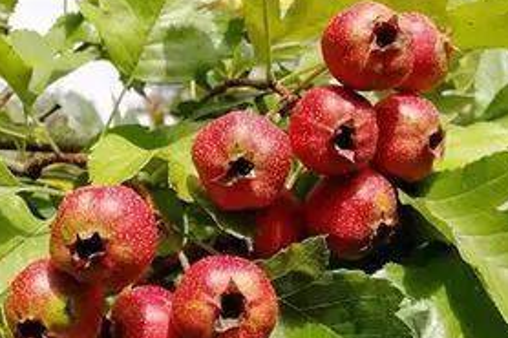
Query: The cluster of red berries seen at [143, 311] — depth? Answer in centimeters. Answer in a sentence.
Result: The distance from the camera to the cluster of red berries seen at [143, 311] is 36.1 centimeters.
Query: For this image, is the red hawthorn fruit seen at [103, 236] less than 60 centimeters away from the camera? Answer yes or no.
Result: yes
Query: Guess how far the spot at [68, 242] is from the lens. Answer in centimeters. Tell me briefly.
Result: The spot at [68, 242] is at a depth of 34.8 centimeters.
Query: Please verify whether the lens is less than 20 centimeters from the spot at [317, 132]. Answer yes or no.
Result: no
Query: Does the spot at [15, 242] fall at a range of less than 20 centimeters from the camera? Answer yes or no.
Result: no
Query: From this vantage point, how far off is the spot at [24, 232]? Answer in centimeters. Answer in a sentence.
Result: From the lens, the spot at [24, 232] is about 38.3 centimeters away.
